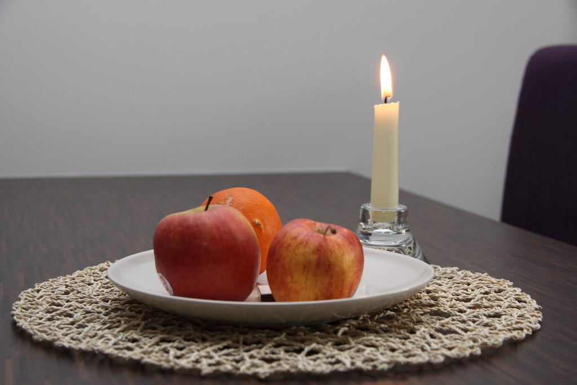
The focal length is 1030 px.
Does a 9 millimeters opening suffice to grasp the lit candle at 385,146 across its width? (yes/no) Answer: No
Does a 40 millimeters opening suffice to grasp the yellow and red apple at 207,253 across its width? (yes/no) Answer: No
Which one's nearer, the yellow and red apple at 207,253 or the orange fruit at 254,215? Answer: yellow and red apple
Roughly how long would you say the woven beige placemat at 283,351 is? In millimeters, please. Digits only. Answer: 366
Which measures more along its longest side: the lit candle at 385,146 or the white ceramic plate at 368,296? Answer: white ceramic plate
I need to know which is nearer the camera, the woven beige placemat at 283,351 or the lit candle at 385,146. Answer: woven beige placemat
What is the Euclidean distance between the glass candlestick holder at 388,230 and the white ceramic plate at 368,296? In millimeters, please. Digits only. Answer: 178
